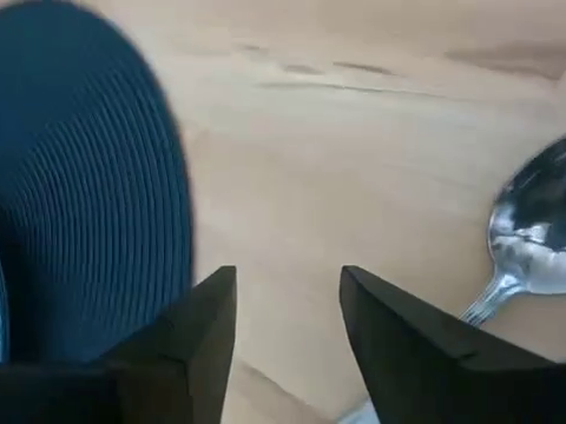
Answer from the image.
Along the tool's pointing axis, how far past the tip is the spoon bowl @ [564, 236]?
1.2 cm
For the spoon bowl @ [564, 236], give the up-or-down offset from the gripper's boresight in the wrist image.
up by 0.9 cm
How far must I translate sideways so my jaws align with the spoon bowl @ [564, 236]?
right by 8.7 cm
